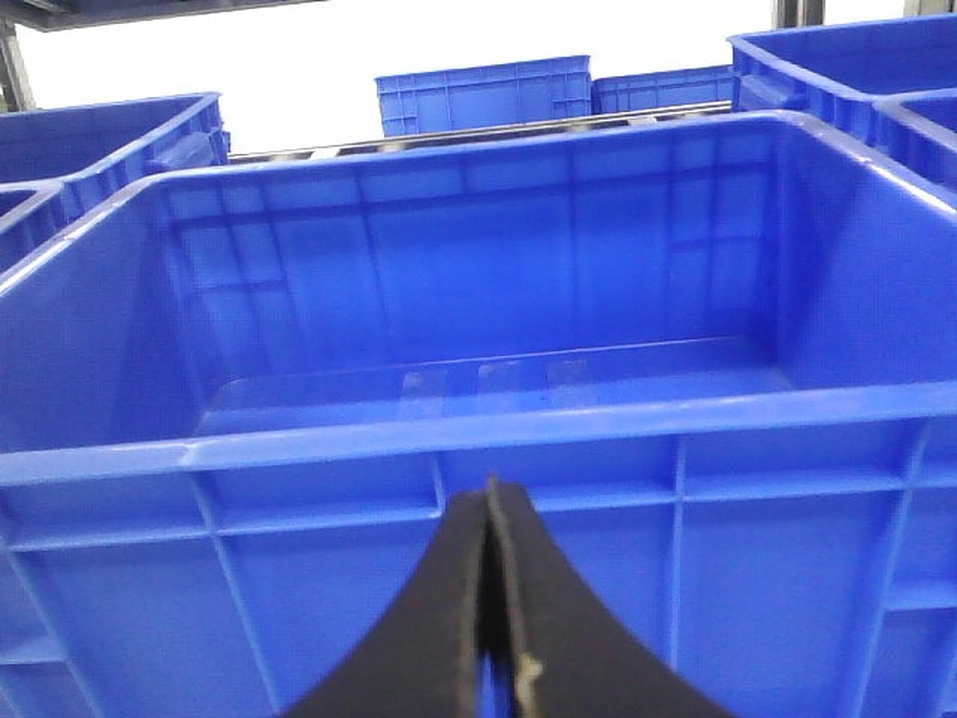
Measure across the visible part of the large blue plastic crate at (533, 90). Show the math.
Real size ≈ 39.9 cm
Opposite edges: (379, 108), (589, 84)
Apparent size = √((589 − 379)² + (108 − 84)²) = 211 px
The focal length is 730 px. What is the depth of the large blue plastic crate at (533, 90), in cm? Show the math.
Distance = focal length × real size ÷ apparent size = 730 × 39.9 ÷ 211 = 138.0 cm
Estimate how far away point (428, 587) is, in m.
0.085
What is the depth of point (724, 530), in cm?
21.6
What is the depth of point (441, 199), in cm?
47.9
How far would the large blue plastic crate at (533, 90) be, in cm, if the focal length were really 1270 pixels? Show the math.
Distance = focal length × real size ÷ apparent size = 1270 × 39.9 ÷ 211 = 240.2 cm
